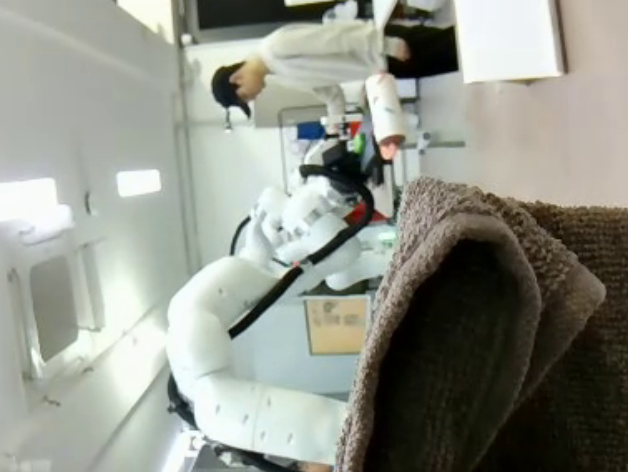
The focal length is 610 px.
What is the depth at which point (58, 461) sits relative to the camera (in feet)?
9.38

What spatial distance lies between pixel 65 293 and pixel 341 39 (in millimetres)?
2049

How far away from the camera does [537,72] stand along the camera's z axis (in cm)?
58.7

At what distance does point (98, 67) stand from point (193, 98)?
1893mm

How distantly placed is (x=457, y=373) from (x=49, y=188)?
3.38 metres

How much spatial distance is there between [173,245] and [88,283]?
1953 mm

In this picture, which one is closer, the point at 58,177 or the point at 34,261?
the point at 34,261

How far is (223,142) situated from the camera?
5890mm

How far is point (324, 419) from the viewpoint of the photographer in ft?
3.08

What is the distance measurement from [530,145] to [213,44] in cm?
570.0

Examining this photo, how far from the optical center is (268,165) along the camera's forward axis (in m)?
5.91

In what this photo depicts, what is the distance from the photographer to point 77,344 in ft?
10.91

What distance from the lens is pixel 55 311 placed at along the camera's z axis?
3.06 m

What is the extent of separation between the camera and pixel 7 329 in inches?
100.85

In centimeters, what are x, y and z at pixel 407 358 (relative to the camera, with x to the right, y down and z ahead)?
(1.7, 2.1, 10.4)

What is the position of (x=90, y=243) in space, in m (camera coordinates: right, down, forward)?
(-1.397, 0.028, 3.631)

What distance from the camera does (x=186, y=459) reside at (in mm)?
5006

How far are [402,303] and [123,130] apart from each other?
4676mm

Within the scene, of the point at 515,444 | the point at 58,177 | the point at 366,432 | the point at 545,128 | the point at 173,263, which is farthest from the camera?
the point at 173,263

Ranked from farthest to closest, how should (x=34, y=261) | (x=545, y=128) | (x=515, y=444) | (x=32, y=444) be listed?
(x=34, y=261), (x=32, y=444), (x=545, y=128), (x=515, y=444)

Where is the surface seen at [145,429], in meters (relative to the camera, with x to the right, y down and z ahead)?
(-1.252, 1.433, 4.231)

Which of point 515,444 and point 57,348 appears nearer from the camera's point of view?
point 515,444
